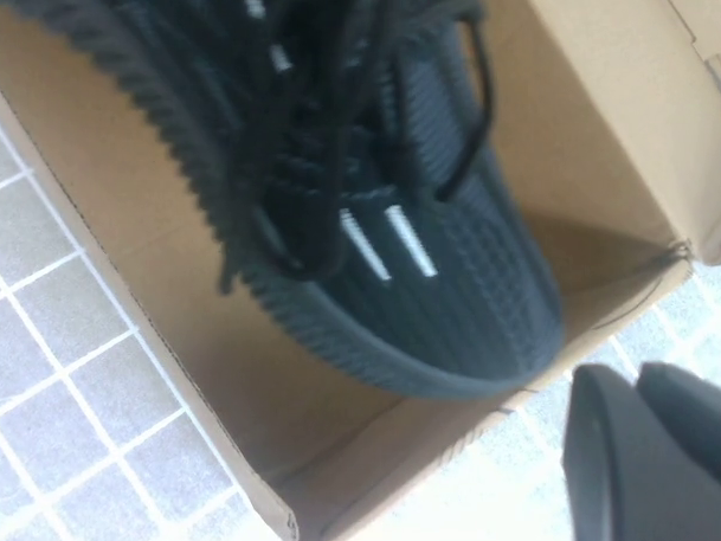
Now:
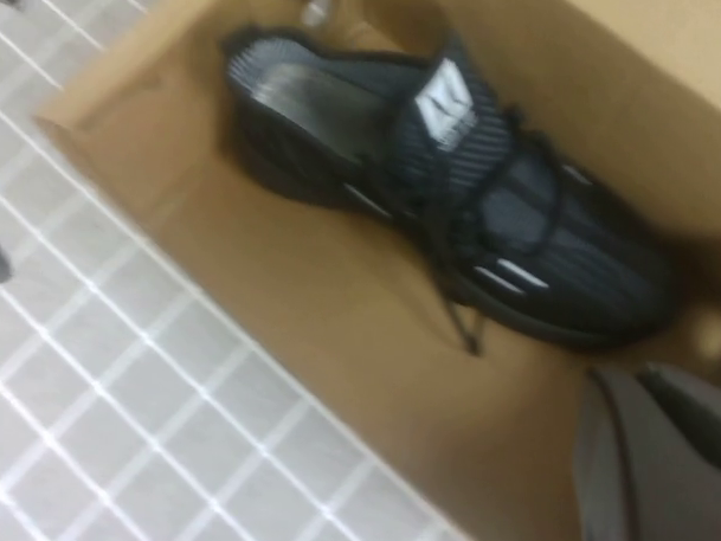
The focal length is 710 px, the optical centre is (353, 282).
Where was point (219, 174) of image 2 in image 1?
out of view
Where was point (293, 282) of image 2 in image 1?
[100, 122]
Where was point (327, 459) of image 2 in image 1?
[86, 323]
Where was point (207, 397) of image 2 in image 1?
out of view
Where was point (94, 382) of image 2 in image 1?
out of view
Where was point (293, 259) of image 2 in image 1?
[107, 98]
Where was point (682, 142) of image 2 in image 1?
[532, 105]
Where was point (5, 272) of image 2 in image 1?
out of view
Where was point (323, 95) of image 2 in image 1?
out of view
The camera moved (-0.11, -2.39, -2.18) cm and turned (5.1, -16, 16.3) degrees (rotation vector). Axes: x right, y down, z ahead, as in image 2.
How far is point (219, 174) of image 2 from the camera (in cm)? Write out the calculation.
In image 1: out of view, so can't triangulate
Depth ≈ 44.9 cm
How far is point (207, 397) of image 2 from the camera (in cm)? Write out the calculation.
In image 1: out of view, so can't triangulate
Depth ≈ 41.2 cm
